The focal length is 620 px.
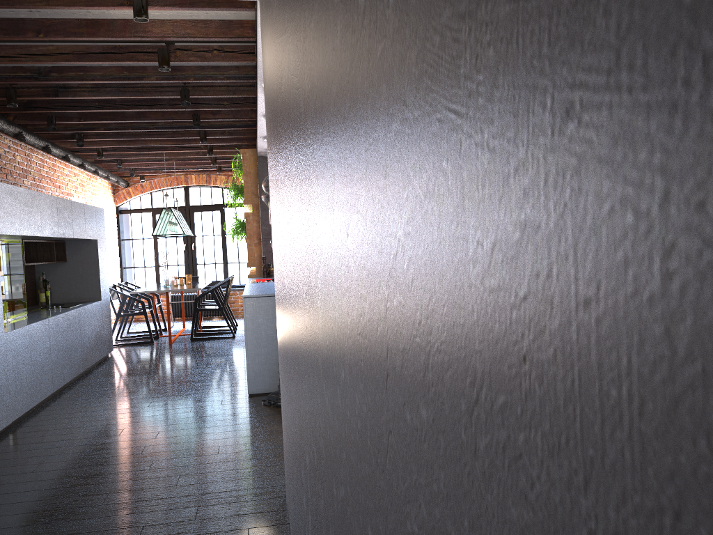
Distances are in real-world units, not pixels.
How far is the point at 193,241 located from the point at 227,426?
7.53 meters

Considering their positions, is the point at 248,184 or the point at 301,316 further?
the point at 248,184

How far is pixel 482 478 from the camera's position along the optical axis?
0.22 meters

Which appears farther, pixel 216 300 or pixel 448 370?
pixel 216 300

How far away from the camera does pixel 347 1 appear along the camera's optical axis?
1.46 feet

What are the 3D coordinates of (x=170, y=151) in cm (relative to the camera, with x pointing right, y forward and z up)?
(-256, 848, 165)

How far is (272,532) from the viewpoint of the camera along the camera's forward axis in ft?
8.74

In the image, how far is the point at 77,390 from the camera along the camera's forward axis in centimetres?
568

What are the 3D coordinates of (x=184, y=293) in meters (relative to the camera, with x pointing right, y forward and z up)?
(-3.09, 11.13, -0.40)

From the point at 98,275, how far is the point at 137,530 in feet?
16.6

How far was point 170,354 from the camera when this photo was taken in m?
7.45

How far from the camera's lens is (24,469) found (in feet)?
11.8

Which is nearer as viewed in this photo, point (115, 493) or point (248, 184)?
point (115, 493)

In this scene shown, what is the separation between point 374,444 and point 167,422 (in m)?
4.37

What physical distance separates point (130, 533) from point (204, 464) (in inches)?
33.0

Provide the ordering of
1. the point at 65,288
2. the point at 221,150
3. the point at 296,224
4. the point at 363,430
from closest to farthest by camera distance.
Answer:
the point at 363,430
the point at 296,224
the point at 65,288
the point at 221,150

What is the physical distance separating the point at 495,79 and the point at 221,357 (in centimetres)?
711

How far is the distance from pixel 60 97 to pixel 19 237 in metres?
1.26

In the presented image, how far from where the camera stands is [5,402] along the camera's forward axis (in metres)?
4.42

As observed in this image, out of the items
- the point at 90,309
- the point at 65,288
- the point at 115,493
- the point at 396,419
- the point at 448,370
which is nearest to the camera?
the point at 448,370

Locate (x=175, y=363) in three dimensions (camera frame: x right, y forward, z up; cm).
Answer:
(-200, 683, -101)

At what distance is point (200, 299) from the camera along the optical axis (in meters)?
8.91

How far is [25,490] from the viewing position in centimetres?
329
